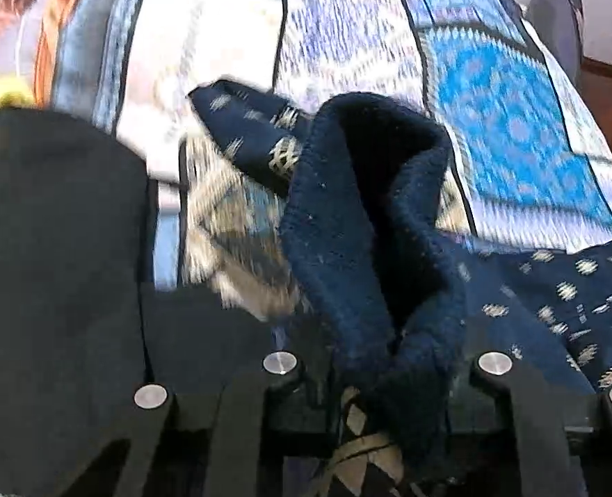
Input: Would you say the spot at pixel (556, 441) lies more than 10 centimetres from where the camera is?
Output: No.
Input: So which is further, the spot at pixel (545, 122) or the spot at pixel (66, 69)?
Output: The spot at pixel (545, 122).
Input: Length of the straight line joining the spot at pixel (477, 66) and the spot at pixel (558, 7)?
Output: 111.9 centimetres.
Input: what is distance of the spot at pixel (558, 7) to the camera
Output: 111.2 centimetres.
Input: What is the depth value of the spot at pixel (477, 66)?
Output: 44.2 centimetres.
